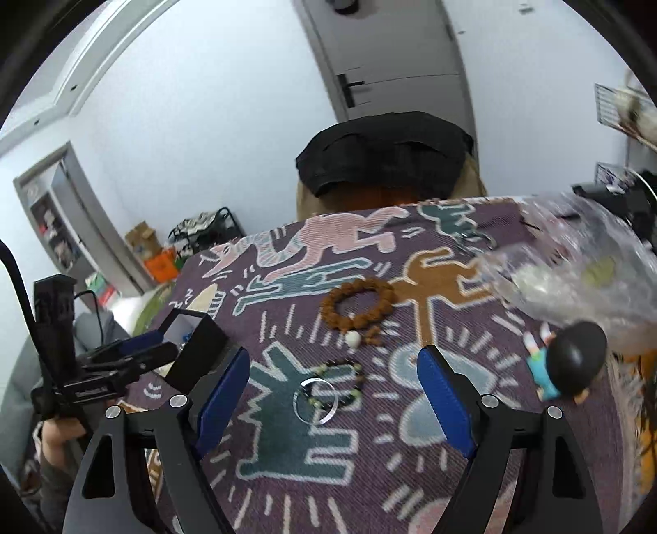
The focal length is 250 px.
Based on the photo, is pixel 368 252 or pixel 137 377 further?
pixel 368 252

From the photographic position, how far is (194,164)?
1.607 m

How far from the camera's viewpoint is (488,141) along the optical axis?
112.1 centimetres

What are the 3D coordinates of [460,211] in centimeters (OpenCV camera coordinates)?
(22.8, -12.7, 39.9)

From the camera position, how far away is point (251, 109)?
1326 millimetres

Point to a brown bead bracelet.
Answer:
(356,303)

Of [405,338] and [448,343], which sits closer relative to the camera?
[448,343]

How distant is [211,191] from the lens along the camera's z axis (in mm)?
1773

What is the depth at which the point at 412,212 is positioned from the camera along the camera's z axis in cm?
43.0

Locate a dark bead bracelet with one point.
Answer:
(348, 383)

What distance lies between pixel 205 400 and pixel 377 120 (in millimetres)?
750

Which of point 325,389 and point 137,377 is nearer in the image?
point 137,377

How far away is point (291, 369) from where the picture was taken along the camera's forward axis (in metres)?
0.289

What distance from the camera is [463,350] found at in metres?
0.237

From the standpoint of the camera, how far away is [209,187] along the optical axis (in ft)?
5.753

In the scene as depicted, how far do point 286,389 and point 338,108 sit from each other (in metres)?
1.587

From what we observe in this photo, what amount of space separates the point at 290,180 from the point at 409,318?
1.643 meters

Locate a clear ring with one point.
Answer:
[315, 401]

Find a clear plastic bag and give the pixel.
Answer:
[574, 275]

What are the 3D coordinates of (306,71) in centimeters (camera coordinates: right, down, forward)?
(-15.9, -129.3, 114.0)

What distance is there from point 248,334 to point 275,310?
5.6 centimetres
